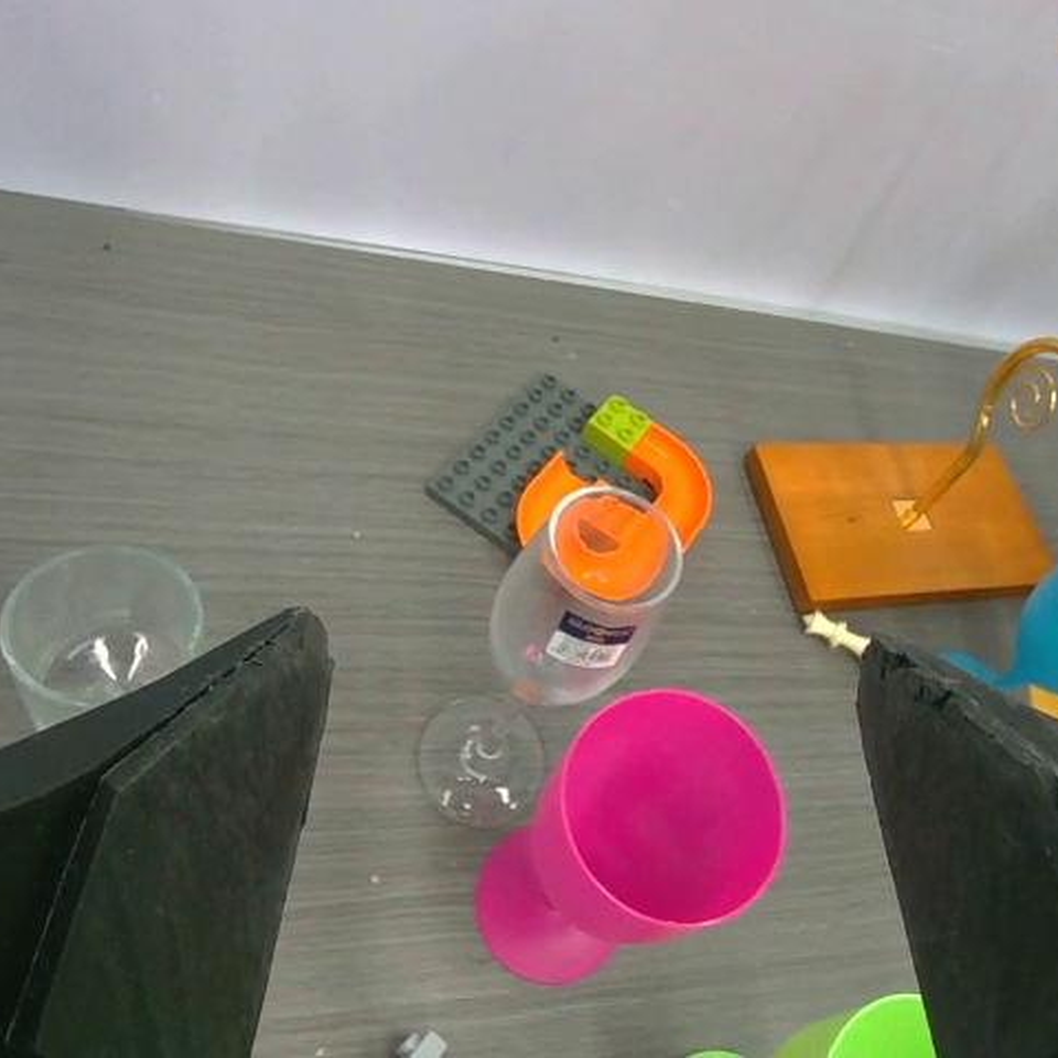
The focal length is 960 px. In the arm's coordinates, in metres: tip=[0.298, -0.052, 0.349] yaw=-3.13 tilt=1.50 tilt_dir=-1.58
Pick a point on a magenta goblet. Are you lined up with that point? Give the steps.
Magenta goblet: pixel (662, 827)
Where the gripper would land if lowered vertically: (366, 1008)
Error right in the picture ≈ 0.104 m
Error up in the picture ≈ 0.060 m
Picture right, in the arm's axes = (cos(yaw), sin(yaw)) = (cos(-3.13), sin(-3.13)) = (-1.000, -0.012)
Picture up, in the arm's axes = (-sin(yaw), cos(yaw)) = (0.012, -1.000)
Move = error right × picture right + error up × picture up = 0.104 × (-1.000, -0.012) + 0.060 × (0.012, -1.000) = (-0.103, -0.061) m
Goal = tip + move = (0.298, -0.052) + (-0.103, -0.061) = (0.195, -0.113) m
Length of the move = √((-0.103)² + (-0.061)²) = 0.120 m
Lined up (within 0.02 m)? 0.120 ≥ 0.02, so no
